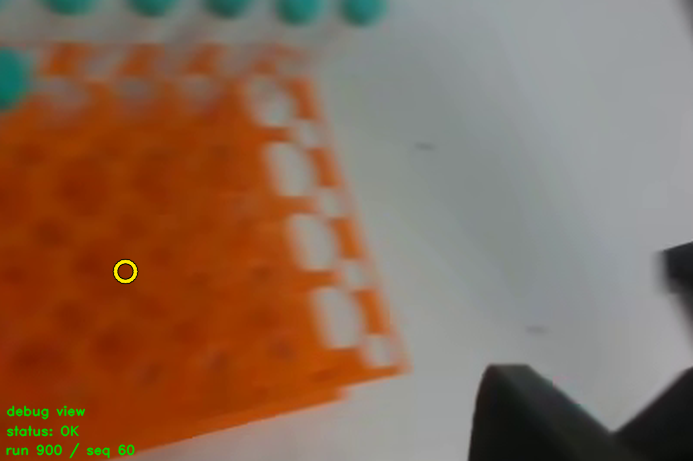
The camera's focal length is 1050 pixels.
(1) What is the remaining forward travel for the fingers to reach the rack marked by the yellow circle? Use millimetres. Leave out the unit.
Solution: 288
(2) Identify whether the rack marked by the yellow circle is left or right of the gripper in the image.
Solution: left
